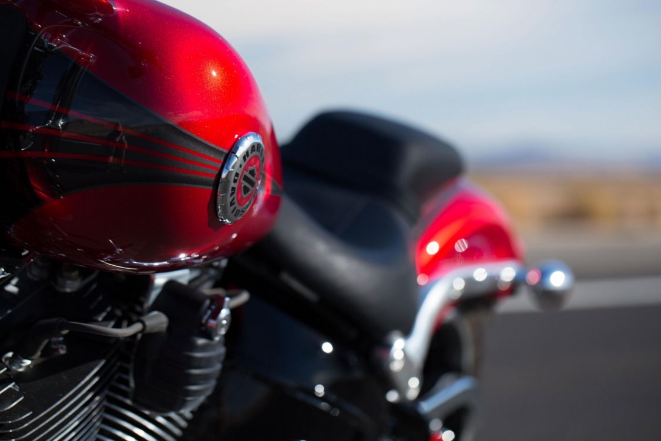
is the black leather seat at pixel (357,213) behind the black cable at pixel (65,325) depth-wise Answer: yes
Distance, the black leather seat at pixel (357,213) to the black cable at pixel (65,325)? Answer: around 0.69 m
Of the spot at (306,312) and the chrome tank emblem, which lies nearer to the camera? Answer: the chrome tank emblem
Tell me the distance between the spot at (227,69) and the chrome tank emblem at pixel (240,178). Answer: around 0.10 m
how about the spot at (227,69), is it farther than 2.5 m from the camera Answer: no
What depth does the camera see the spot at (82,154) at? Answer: around 1.15 m
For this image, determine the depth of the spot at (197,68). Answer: around 1.18 m
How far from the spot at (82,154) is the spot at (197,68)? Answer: around 0.13 m
